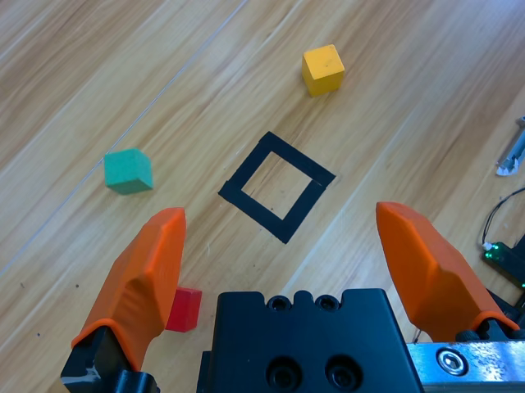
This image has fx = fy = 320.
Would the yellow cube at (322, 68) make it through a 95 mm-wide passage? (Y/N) Y
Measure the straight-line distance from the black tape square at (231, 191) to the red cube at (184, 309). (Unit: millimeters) 145 mm
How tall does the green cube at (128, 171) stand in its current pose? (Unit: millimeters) 40 mm
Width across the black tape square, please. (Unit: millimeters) 100 mm
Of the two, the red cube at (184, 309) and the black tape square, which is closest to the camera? the red cube
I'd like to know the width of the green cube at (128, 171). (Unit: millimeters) 54 mm
